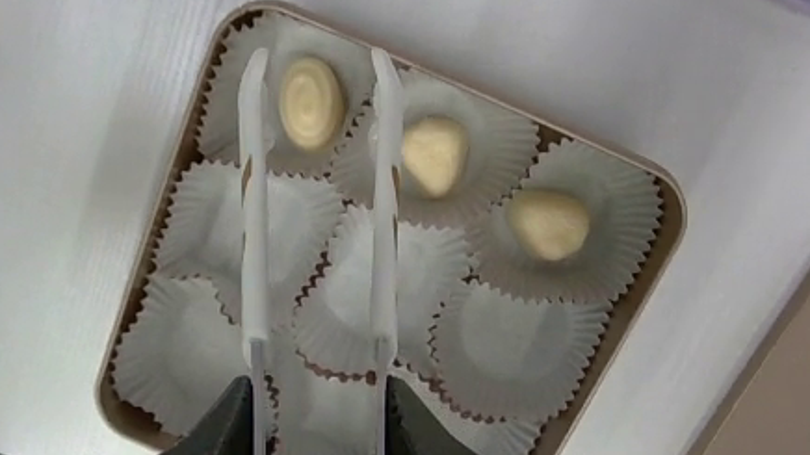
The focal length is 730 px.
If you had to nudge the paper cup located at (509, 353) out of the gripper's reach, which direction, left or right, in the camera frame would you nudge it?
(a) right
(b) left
(a) right

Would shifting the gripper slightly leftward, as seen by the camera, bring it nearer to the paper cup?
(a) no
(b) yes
(a) no

